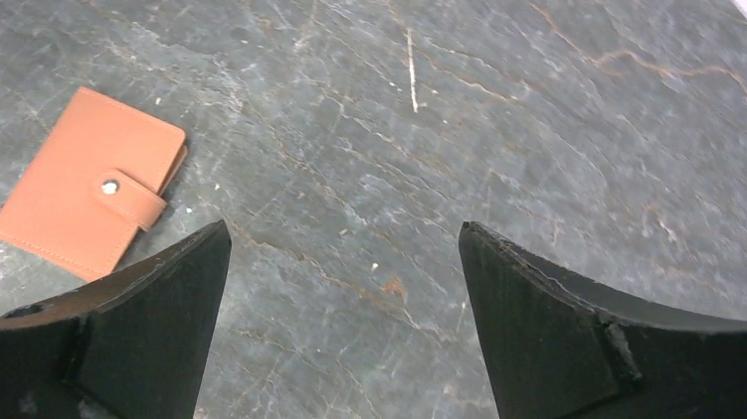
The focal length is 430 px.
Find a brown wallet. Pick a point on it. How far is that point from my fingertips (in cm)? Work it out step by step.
Where the fingertips would meet: at (343, 230), depth ≈ 15.0 cm
Brown wallet: at (79, 206), depth ≈ 26.0 cm
Ahead = object depth - fingertip depth = 26.0 - 15.0 = 11.0 cm
Right of the fingertips ≈ -16.2 cm
Down from the fingertips ≈ -0.2 cm
Straight-line distance = √(ahead² + right² + down²) = √(11.0² + (-16.2)² + (-0.2)²) = 19.6 cm
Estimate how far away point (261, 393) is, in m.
0.28
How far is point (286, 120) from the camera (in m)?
0.31
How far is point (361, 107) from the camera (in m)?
0.32
